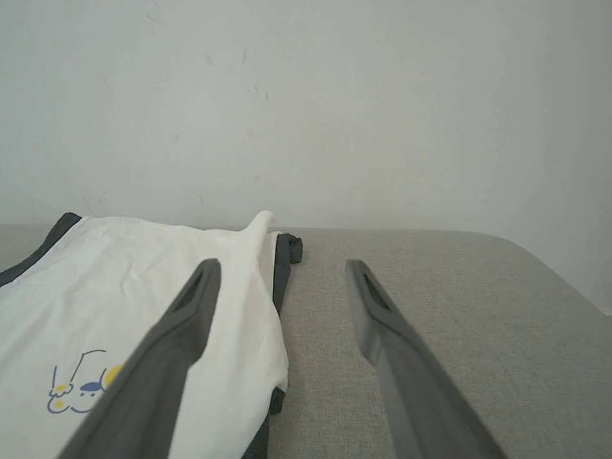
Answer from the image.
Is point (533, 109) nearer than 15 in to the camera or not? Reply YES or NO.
NO.
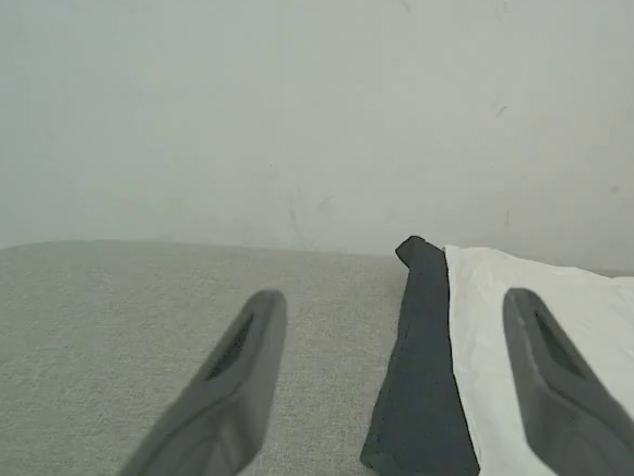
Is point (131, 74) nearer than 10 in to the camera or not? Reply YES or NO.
NO.
